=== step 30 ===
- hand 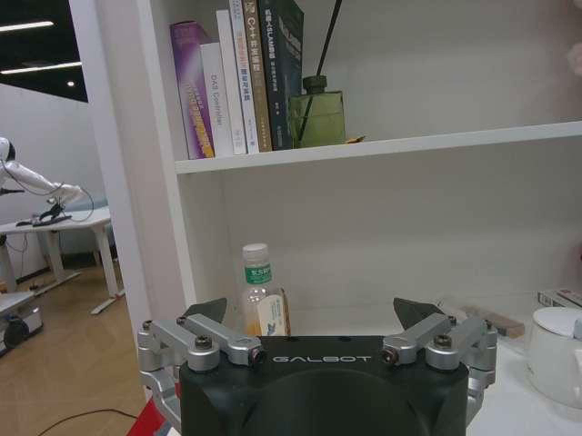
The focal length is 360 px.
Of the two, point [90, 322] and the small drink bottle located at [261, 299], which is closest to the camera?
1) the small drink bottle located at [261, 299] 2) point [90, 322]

1)

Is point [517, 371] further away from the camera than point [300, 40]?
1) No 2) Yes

1)

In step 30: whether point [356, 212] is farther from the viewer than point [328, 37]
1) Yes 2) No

1)

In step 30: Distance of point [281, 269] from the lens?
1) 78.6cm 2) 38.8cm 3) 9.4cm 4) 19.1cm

1)

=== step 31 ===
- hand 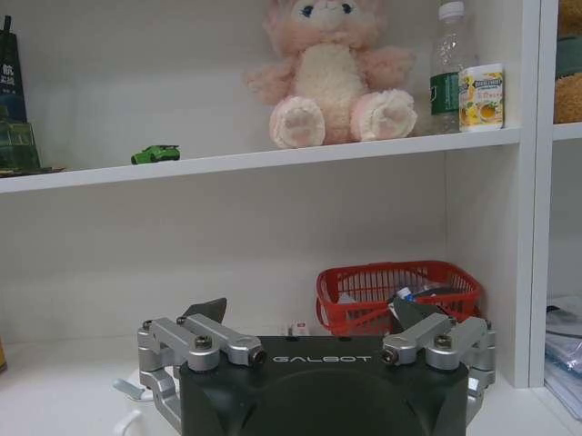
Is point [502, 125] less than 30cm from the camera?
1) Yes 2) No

2)

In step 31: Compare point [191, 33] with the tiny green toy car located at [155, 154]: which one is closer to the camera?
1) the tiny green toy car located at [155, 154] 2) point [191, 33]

1)

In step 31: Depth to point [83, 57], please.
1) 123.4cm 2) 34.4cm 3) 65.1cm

3)

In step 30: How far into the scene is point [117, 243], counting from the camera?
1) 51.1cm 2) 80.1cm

2)

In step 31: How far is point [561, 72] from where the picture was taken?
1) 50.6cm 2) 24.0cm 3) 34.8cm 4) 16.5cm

1)

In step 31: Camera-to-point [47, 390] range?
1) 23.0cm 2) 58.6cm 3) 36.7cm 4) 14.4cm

2)

